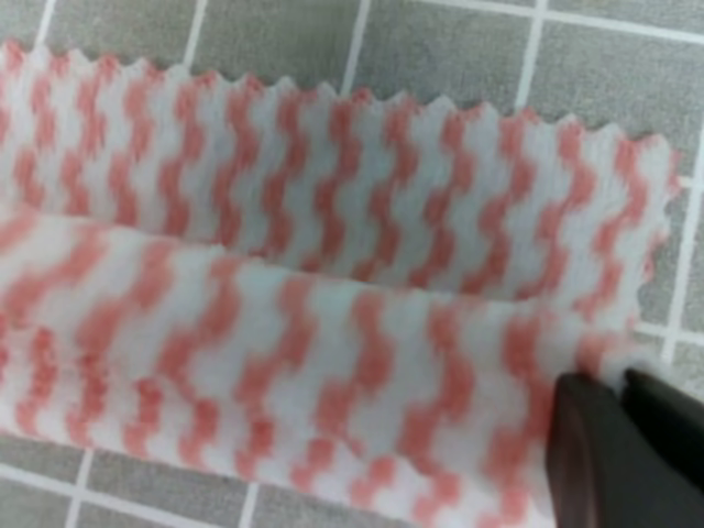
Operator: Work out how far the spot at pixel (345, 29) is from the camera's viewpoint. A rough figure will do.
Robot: Its depth is about 19 centimeters.
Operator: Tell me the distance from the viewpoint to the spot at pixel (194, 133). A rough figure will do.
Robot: Depth: 19 centimeters.
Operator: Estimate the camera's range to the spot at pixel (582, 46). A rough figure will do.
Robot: It's about 18 centimeters away.
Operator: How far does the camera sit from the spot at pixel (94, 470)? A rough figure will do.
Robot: 18 centimeters or so.
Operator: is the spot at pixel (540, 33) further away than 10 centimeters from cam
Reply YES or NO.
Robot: YES
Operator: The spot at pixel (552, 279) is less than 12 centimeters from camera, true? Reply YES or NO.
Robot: NO
